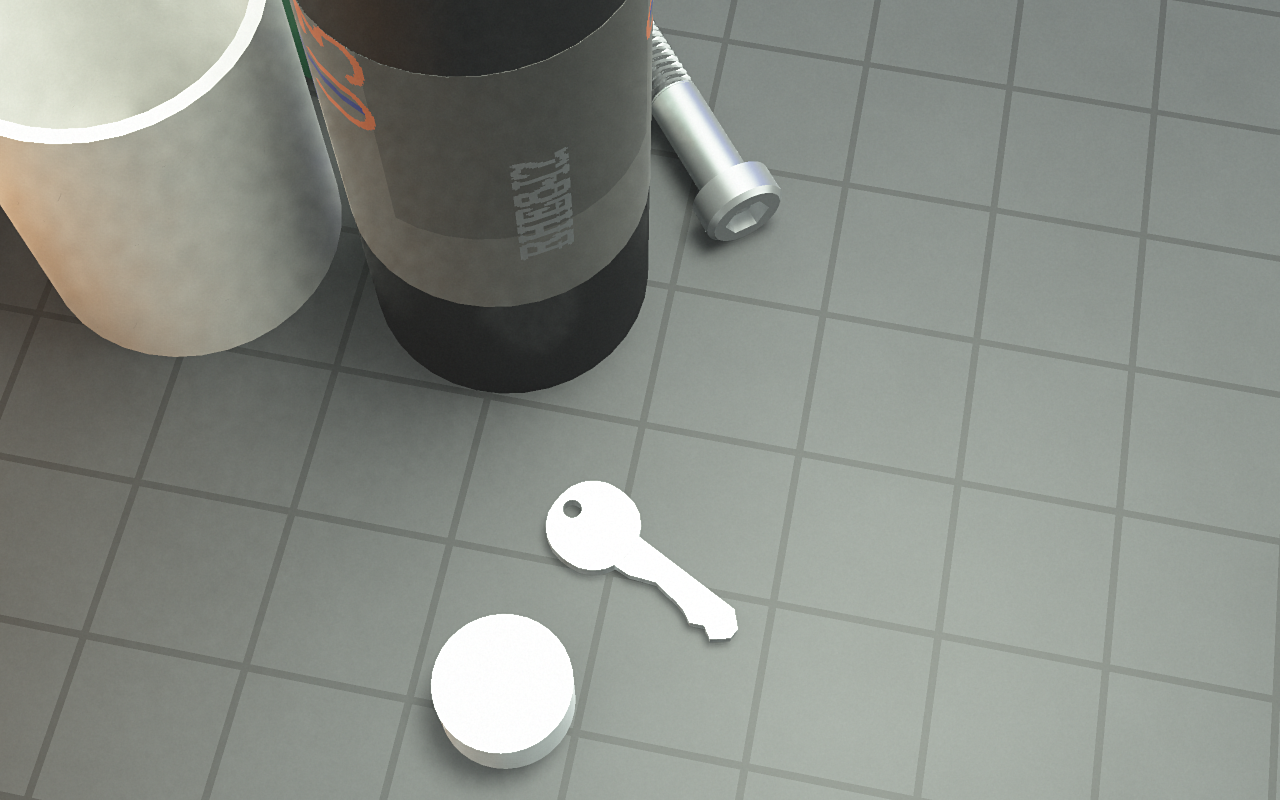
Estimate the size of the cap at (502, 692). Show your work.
Physical span ≈ 2.9 cm
Edges: (493, 615), (512, 767)
Span in pixels = √((512 - 493)² + (767 - 615)²) = 153 px
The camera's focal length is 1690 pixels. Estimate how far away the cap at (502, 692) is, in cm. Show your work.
Distance = focal length · physical span / span in pixels = 1690 · 2.9 / 153 = 32.0 cm
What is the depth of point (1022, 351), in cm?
36.5
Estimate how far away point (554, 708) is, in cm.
31.8
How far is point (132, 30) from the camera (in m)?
0.359
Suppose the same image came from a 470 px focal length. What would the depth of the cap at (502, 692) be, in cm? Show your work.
Distance = focal length · physical span / span in pixels = 470 · 2.9 / 153 = 8.9 cm
